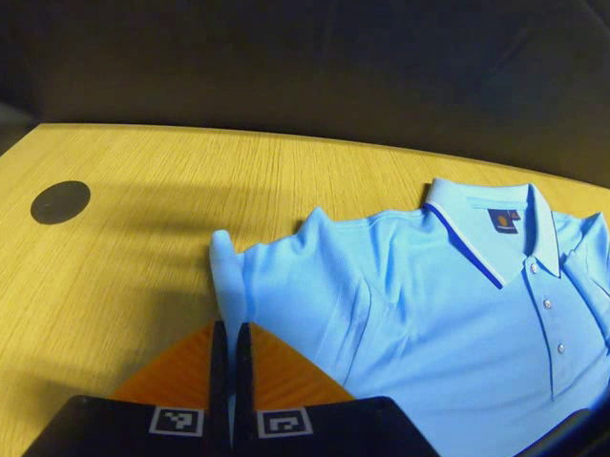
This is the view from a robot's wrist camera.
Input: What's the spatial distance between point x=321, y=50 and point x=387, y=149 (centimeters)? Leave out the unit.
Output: 13
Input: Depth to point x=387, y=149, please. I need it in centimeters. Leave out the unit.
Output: 27
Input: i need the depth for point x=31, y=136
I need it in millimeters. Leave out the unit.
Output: 202
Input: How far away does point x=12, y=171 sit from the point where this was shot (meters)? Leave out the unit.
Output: 0.17
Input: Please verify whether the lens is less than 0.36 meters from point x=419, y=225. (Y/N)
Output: Y
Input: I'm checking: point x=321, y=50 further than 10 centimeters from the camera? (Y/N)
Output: Y
